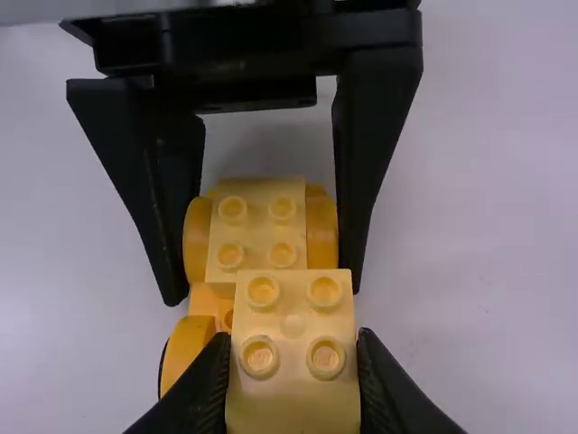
- how much farther the spot at x=237, y=141 is than the spot at x=142, y=152 (inches): 3.2
